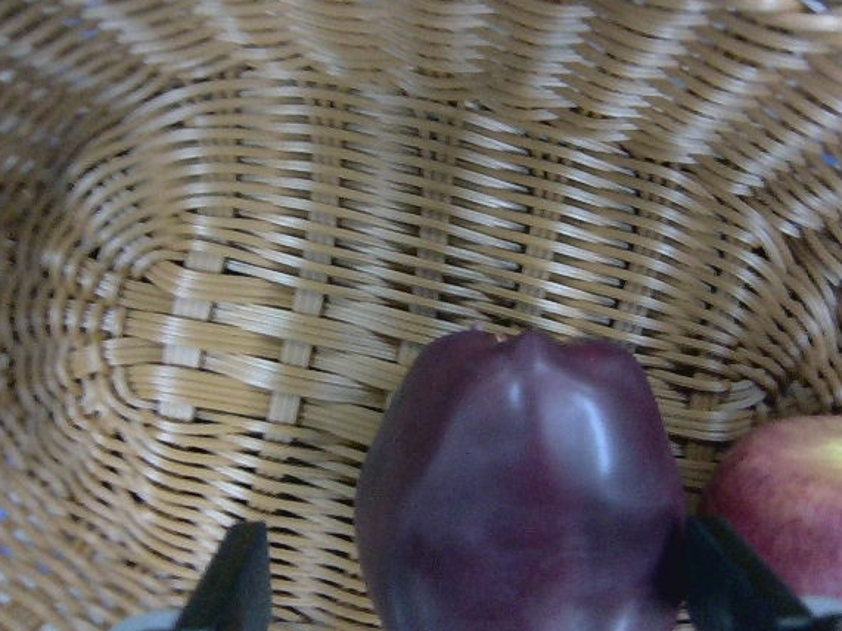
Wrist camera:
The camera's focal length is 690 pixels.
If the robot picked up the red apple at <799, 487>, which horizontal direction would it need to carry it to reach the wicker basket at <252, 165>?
left
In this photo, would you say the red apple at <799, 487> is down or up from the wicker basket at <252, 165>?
down
